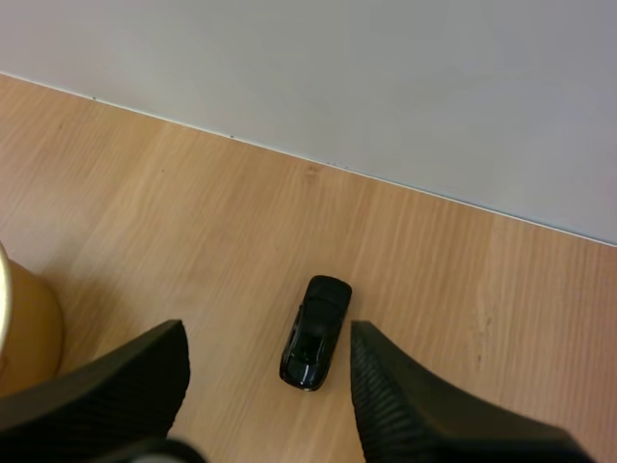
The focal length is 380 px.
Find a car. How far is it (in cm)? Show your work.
Location: (315, 333)
Opposite edges: (298, 387), (331, 277)
Apparent size = √((331 − 298)² + (387 − 277)²) = 115 px
True size ≈ 6.6 cm
Depth = focal length × true size / apparent size = 380 × 6.6 / 115 = 21.8 cm
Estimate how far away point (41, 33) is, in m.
0.258
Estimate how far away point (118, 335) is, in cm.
24.3
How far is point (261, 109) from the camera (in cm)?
24.4
